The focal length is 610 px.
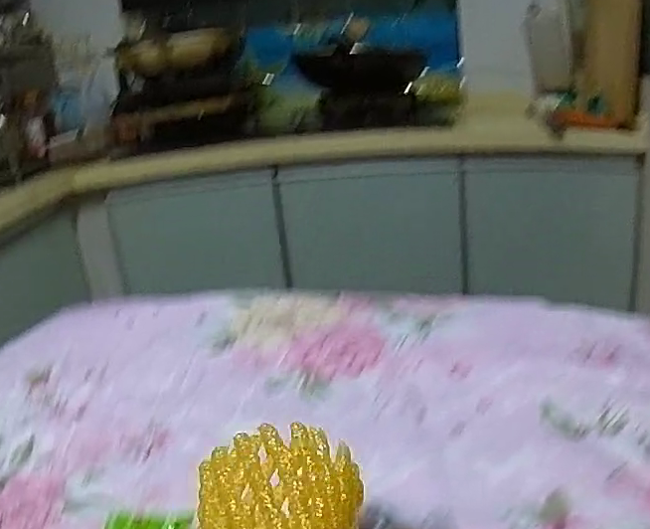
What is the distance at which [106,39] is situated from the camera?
5.408 ft

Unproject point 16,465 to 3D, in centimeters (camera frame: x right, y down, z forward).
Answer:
(-21.8, 13.3, 37.4)

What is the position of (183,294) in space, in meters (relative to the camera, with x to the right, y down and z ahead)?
(-0.304, 0.061, 1.304)

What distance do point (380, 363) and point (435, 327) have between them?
0.072m

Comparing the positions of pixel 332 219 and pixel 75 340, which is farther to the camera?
pixel 332 219

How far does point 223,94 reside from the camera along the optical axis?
1305 mm

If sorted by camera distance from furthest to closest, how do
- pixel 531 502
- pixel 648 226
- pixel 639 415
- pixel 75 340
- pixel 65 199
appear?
pixel 65 199 > pixel 648 226 > pixel 75 340 > pixel 639 415 > pixel 531 502

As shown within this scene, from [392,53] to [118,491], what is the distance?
115.9 centimetres

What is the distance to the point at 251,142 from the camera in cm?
124.6

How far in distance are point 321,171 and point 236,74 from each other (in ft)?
1.467

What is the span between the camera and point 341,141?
1.190 m

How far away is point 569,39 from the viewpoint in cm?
152.3

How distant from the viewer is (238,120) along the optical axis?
1.454 m

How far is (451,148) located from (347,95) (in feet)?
1.132

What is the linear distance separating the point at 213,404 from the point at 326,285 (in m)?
0.850

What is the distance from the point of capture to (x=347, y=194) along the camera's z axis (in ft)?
3.972

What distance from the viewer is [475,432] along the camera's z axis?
371 mm

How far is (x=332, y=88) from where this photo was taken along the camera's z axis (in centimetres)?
138.7

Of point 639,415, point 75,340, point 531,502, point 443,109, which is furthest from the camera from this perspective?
point 443,109

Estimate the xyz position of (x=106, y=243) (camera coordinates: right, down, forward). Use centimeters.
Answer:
(-46.8, -6.1, 127.9)

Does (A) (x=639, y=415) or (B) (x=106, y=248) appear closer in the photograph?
(A) (x=639, y=415)

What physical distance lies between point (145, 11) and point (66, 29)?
0.292 m
